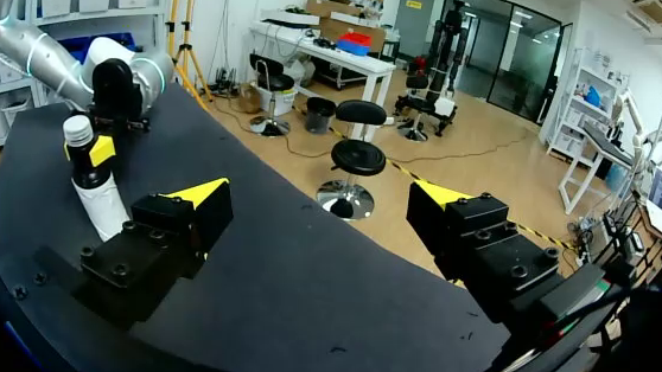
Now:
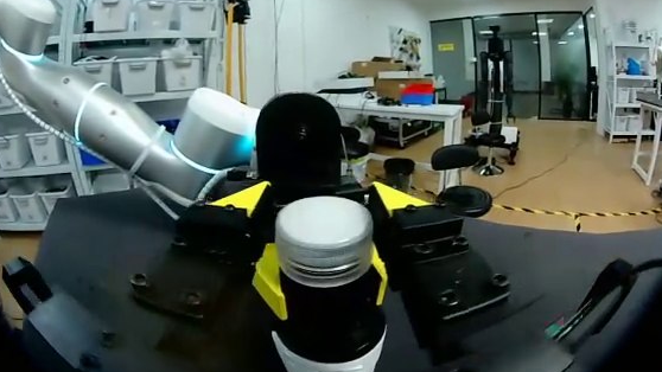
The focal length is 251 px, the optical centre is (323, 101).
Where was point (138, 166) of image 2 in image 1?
[60, 88]
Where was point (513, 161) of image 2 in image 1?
[440, 133]
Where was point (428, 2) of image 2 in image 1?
out of view
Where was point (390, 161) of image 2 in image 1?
[314, 100]
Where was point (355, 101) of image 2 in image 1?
[293, 36]
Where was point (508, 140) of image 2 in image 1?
[440, 111]
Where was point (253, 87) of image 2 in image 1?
[200, 8]
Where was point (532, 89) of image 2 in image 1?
[490, 71]
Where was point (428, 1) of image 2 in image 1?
out of view
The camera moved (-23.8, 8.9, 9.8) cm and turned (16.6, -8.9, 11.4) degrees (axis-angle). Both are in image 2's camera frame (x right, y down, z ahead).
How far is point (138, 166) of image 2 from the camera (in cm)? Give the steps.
In image 1: (60, 88)
Lens distortion: too large to triangulate
Depth by eye ~ 25.9 cm
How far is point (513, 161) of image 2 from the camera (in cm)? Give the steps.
In image 1: (440, 133)
Lens distortion: too large to triangulate
Depth by eye ~ 199.9 cm
